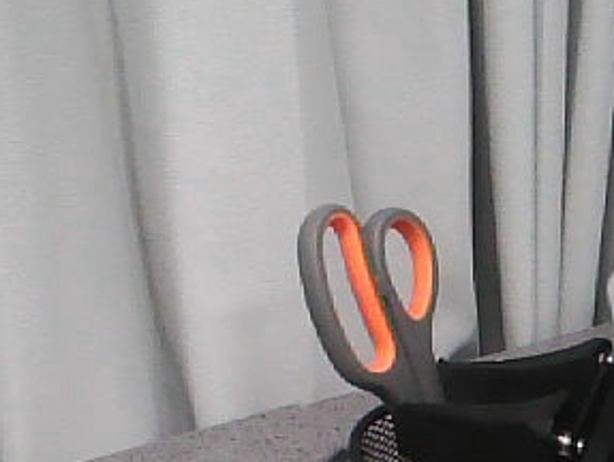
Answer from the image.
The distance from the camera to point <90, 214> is 22.0 inches.
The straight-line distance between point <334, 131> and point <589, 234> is 10.1 inches.
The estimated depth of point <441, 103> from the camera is 26.6 inches.
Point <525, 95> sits 26.9 inches from the camera.
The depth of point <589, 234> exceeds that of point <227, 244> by 6.7 inches.
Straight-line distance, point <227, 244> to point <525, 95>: 8.9 inches.
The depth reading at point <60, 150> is 21.1 inches.
